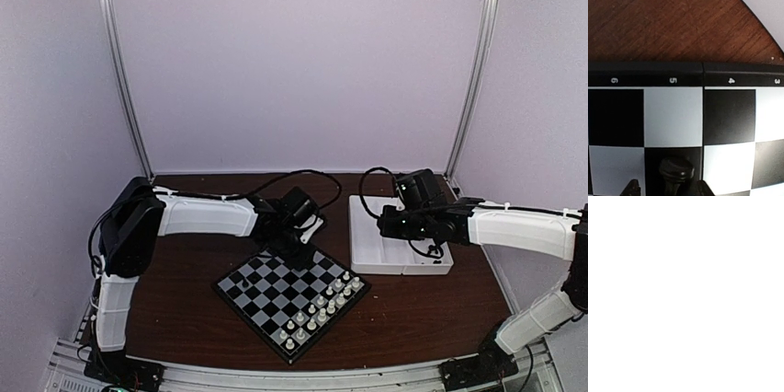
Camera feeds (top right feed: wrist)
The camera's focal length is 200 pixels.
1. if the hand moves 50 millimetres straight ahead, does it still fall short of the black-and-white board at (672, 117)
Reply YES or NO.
NO
